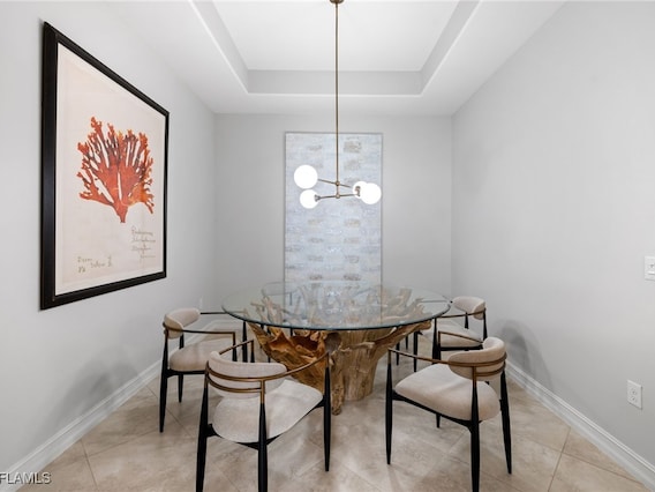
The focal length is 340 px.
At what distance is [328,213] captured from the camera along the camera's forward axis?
4163 millimetres

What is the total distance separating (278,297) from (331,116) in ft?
8.29

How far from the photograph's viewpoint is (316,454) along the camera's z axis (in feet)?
5.98

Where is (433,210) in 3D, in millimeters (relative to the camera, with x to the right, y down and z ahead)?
(1332, -441, 4169)

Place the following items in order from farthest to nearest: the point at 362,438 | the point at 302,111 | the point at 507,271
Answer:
the point at 302,111 → the point at 507,271 → the point at 362,438

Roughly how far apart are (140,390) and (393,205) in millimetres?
3175

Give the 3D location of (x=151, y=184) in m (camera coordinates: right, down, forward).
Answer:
(-1.40, -0.49, 2.74)

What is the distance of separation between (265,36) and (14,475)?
3.32 m

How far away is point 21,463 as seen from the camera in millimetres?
1656

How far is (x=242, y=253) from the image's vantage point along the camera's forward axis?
167 inches

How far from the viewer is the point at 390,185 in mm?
4163

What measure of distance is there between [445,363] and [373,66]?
3.09 m

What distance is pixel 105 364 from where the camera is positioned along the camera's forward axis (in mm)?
2266

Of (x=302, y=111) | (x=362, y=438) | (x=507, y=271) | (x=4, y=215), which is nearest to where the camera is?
(x=4, y=215)

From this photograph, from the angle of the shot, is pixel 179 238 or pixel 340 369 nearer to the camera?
pixel 340 369

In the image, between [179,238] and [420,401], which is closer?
[420,401]

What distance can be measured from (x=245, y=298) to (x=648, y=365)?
236 cm

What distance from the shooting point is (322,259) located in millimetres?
4170

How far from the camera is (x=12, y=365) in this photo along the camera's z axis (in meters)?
1.62

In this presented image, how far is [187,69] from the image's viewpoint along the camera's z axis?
3.05 m

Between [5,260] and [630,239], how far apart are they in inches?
118

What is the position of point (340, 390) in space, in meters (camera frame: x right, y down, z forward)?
(0.09, 0.95, 2.21)

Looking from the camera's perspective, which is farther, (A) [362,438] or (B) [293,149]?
(B) [293,149]
